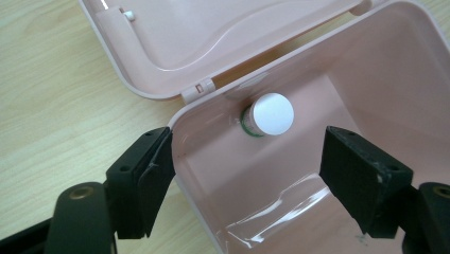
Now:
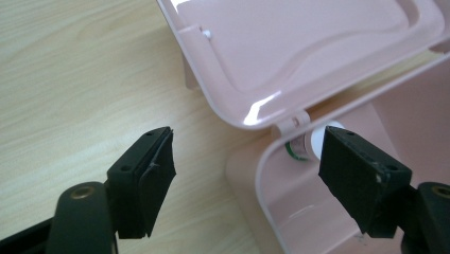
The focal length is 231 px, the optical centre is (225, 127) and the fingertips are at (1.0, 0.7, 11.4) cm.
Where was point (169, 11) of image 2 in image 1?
out of view
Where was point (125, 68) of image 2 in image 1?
[77, 58]
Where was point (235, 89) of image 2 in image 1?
[156, 66]
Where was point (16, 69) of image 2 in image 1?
out of view
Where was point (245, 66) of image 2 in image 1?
[171, 43]
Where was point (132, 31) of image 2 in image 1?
[81, 22]
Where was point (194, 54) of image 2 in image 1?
[113, 34]
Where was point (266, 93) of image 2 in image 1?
[190, 67]
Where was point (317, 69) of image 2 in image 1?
[239, 39]
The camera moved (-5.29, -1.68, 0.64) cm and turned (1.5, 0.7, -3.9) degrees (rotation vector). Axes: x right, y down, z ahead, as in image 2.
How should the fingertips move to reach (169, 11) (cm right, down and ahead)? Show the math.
In image 1: out of view, so can't triangulate
Depth ≈ 15.6 cm
Right of the camera = (x - centre x) · depth / focal length = (169 - 225) · 15.6 / 231 = -3.8 cm
Down from the camera = (y - centre y) · depth / focal length = (11 - 127) · 15.6 / 231 = -7.8 cm
Offset = (right, down, depth) - fingertips = (-3.8, -7.8, 15.6) - (1.0, 0.7, 11.4) = (-4.8, -8.5, 4.2) cm
Is that point where the fingertips would close? no
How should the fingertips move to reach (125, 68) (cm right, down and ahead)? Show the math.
In image 1: (77, 58)
Lens distortion: small
Without the rotation = (77, 58) rotated by (-1.5, -0.7, 3.9) degrees = (79, 54)
Shift in x = 79 - 125 = -46 px
Pixels from centre = 79 - 225 = -146 px
Depth = (focal length · move right - pixels from centre · move ahead) / shift = (231 · (-5.29) - (-146) · 0.64) / (-46) = (-1221.99 - (-93.44)) / (-46) = -1128.55 / (-46) = 24.5 cm
Right of the camera = (x - centre x) · depth / focal length = (125 - 225) · 24.5 / 231 = -10.6 cm
Down from the camera = (y - centre y) · depth / focal length = (68 - 127) · 24.5 / 231 = -6.3 cm
Offset = (right, down, depth) - fingertips = (-10.6, -6.3, 24.5) - (1.0, 0.7, 11.4) = (-11.6, -7.0, 13.1) cm
Is that point where the fingertips would close? no
